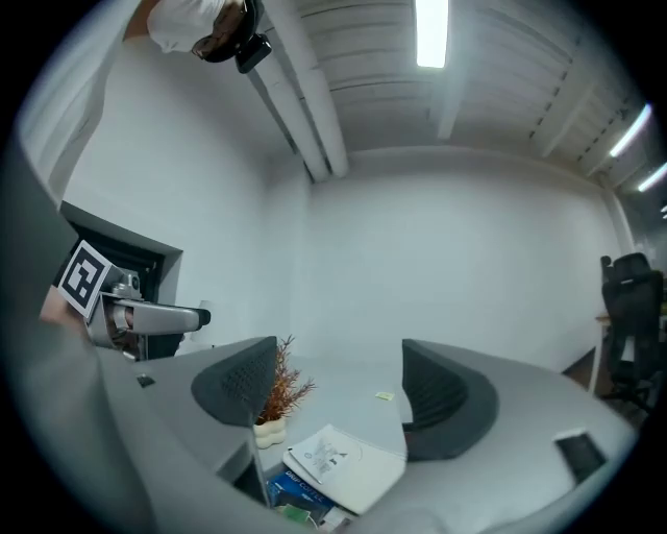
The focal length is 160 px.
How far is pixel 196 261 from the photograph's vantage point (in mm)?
737

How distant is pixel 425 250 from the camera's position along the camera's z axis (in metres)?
1.096

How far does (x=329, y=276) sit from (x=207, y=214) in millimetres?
976

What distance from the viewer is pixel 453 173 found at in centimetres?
113.7

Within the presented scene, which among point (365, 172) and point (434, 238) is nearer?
point (434, 238)

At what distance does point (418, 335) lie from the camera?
3.225ft

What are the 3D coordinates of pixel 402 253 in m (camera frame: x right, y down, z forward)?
(0.518, -0.081, 1.141)

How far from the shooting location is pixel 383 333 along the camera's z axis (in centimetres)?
105.2

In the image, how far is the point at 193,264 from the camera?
2.354ft

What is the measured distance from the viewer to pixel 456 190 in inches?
43.54

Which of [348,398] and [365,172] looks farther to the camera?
[365,172]

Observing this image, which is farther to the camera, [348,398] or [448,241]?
[448,241]

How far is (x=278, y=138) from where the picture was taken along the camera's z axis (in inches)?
47.66

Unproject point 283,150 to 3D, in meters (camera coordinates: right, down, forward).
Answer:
(-0.514, -1.156, 1.352)

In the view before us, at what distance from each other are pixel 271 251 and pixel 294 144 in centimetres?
112.2

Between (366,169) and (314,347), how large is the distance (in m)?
1.675

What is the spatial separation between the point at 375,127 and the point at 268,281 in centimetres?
180.1

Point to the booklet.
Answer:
[339,464]
